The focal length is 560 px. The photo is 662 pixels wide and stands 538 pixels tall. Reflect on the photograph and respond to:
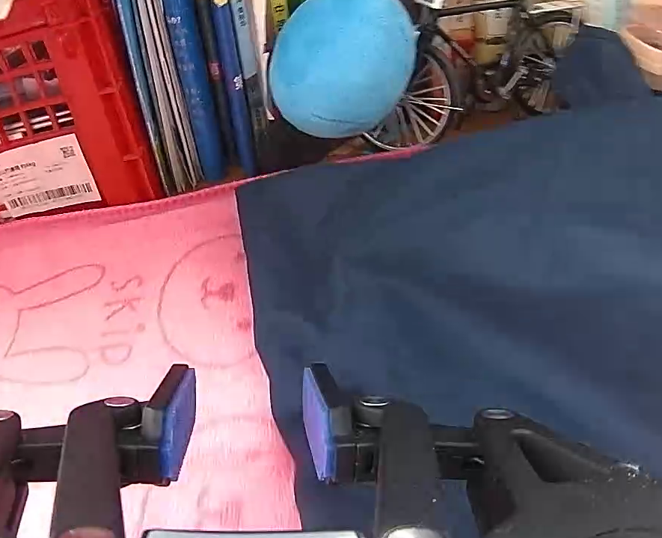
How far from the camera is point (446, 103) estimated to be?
11.45 inches

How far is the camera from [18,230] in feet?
0.897

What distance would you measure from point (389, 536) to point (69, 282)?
0.226 metres

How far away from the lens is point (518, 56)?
0.298 meters

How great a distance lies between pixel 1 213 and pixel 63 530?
0.276 m

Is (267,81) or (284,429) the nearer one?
(284,429)

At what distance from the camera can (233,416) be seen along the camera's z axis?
0.190 meters

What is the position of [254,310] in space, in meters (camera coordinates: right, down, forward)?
(-0.030, 0.016, 0.222)

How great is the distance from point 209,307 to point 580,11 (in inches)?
11.04

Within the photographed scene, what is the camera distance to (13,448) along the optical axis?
0.265 feet

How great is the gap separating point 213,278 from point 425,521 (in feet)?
0.617

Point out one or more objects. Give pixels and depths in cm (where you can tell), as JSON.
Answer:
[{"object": "round blue plush ball", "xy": [342, 59], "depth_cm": 23.3}, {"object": "dark blue jacket", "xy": [554, 298]}, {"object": "small toy bike", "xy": [488, 52], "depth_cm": 30.1}, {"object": "pink mat", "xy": [46, 328], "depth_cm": 22.5}]

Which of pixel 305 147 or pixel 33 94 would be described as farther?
pixel 305 147

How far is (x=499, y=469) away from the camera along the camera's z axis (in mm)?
80

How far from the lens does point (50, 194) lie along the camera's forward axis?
27.4 centimetres

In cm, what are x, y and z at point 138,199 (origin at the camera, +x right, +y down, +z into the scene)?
(-10.0, -3.6, 27.8)

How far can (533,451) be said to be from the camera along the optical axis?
88 mm

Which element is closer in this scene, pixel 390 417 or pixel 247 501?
pixel 390 417
